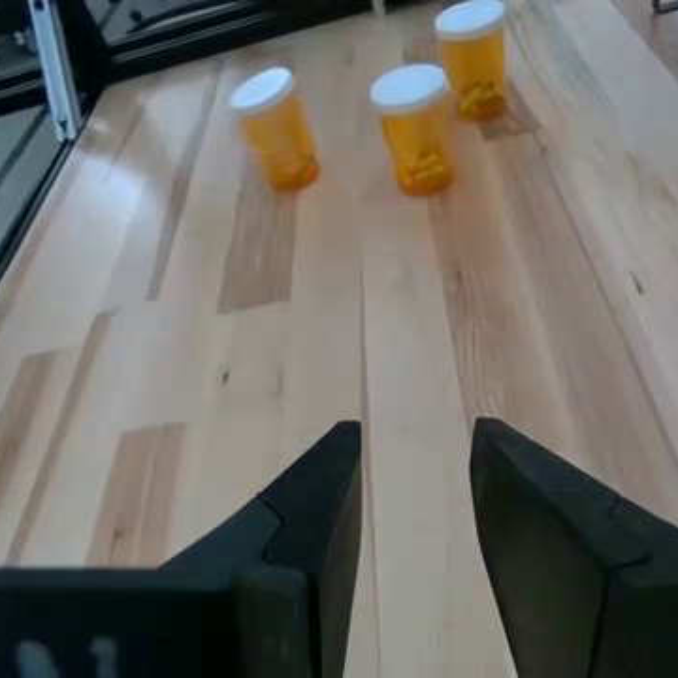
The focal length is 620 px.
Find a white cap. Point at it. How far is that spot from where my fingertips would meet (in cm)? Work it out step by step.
Where the fingertips would meet: pixel (414, 451), depth ≈ 10.9 cm
White cap: pixel (413, 85), depth ≈ 34.9 cm
Forward = object depth − fingertip depth = 34.9 − 10.9 = 24.0 cm
Right of the fingertips ≈ 2.3 cm
Down from the fingertips ≈ -16.7 cm
Total distance = √(forward² + right² + down²) = √(24.0² + 2.3² + (-16.7)²) = 29.3 cm
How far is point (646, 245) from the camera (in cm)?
31.4
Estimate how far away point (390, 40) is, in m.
0.563
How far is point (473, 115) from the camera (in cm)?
43.0
